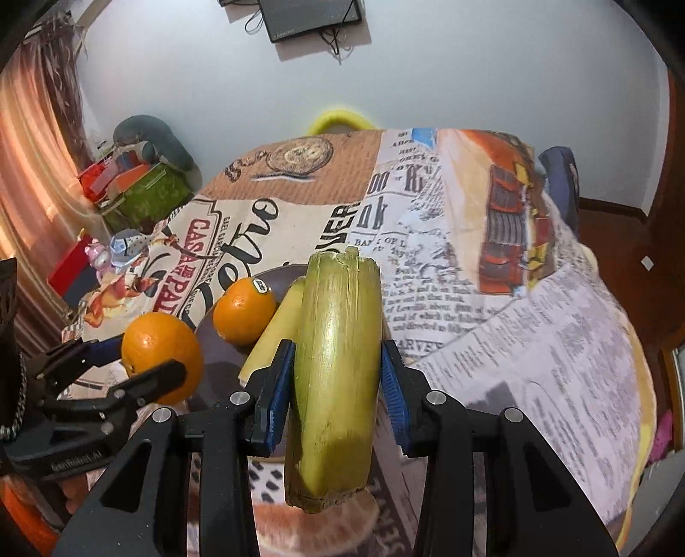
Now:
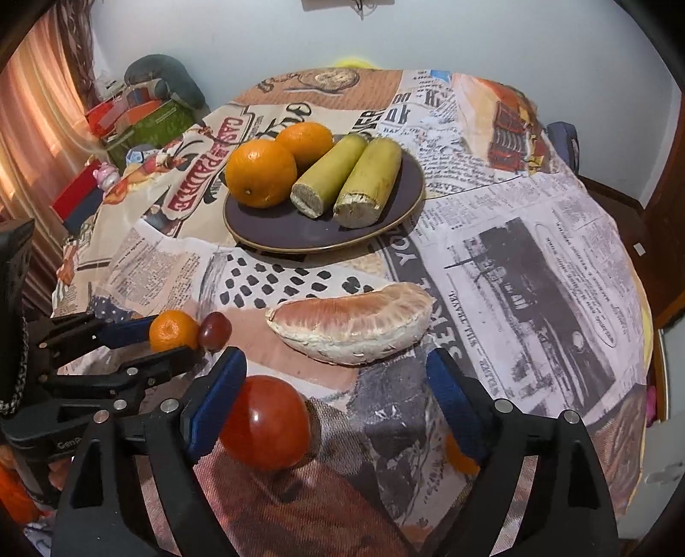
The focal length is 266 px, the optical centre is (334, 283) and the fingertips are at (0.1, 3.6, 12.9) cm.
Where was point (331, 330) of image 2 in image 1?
[277, 543]
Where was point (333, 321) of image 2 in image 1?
[278, 536]
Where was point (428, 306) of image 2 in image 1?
[369, 523]
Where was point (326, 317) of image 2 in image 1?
[272, 529]
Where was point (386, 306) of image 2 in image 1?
[325, 526]
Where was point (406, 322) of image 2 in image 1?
[340, 545]
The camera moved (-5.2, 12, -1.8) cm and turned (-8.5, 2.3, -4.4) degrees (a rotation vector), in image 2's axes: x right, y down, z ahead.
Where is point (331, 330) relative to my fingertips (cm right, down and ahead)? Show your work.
Same point in image 1: (277, 543)
Lens distortion: too large to triangulate
Depth by eye ~ 14.6 cm
Right of the camera = (x - centre x) * depth / focal length = (331 - 334) * 14.6 / 266 = -0.2 cm
Down from the camera = (y - centre y) * depth / focal length = (330 - 283) * 14.6 / 266 = 2.6 cm
Offset = (right, down, depth) - fingertips = (-0.2, 2.6, 14.6) - (0.1, 3.6, 12.9) = (-0.3, -1.0, 1.7) cm
Between the fingers? no
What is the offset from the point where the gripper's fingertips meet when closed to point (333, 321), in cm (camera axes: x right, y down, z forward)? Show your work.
Same point in image 1: (278, 536)
Lens distortion: too large to triangulate
Depth by eye ~ 15.0 cm
Right of the camera = (x - centre x) * depth / focal length = (333 - 334) * 15.0 / 266 = -0.1 cm
Down from the camera = (y - centre y) * depth / focal length = (321 - 283) * 15.0 / 266 = 2.1 cm
Offset = (right, down, depth) - fingertips = (-0.1, 2.1, 15.0) - (0.1, 3.6, 12.9) = (-0.2, -1.5, 2.1) cm
Between the fingers? no
